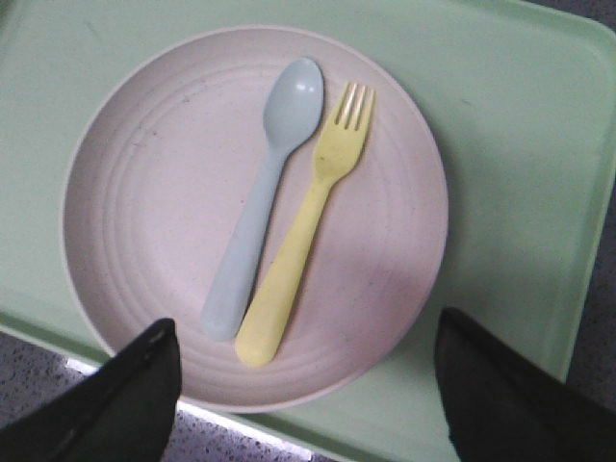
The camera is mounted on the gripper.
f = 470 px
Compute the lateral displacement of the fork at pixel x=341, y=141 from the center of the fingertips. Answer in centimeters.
1.6 right
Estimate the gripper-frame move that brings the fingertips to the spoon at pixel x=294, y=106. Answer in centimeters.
1.1 left, 3.7 up, 17.6 forward
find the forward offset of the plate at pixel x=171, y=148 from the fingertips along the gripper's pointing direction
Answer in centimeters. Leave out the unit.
17.3
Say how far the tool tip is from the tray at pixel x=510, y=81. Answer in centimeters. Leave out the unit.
22.7
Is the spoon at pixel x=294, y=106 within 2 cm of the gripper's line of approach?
No.
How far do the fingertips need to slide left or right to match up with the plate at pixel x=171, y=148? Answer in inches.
3.2 left
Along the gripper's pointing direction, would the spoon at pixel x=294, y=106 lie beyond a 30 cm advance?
No.
